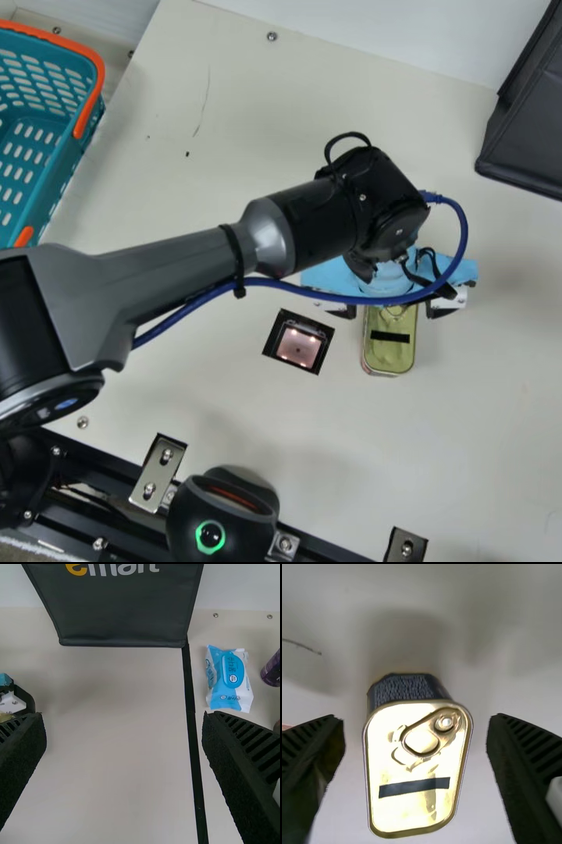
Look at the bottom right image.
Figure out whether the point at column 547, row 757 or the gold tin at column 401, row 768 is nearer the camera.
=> the point at column 547, row 757
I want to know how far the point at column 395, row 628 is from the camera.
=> about 13.0 cm
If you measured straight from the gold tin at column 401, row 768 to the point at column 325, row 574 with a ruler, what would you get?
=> about 10.3 cm
